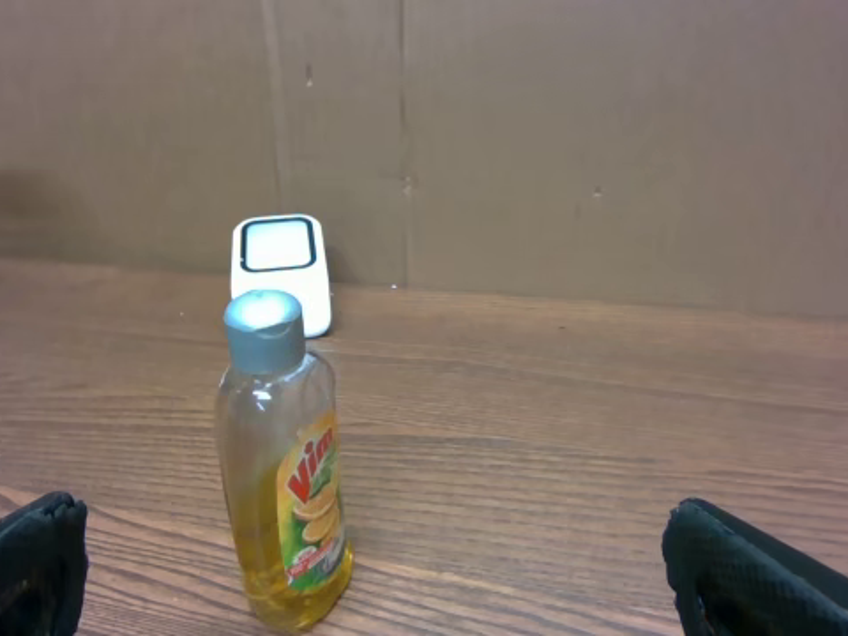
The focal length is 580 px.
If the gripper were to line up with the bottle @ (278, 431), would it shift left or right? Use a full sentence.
With the gripper as reference, the bottle @ (278, 431) sits to the left.
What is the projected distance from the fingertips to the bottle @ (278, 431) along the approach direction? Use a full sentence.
In the gripper's forward direction, the gap from the tips to the bottle @ (278, 431) measures 120 millimetres.
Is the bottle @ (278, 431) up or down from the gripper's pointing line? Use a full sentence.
For pointing at the bottle @ (278, 431), the required vertical shift in the tool frame is down.
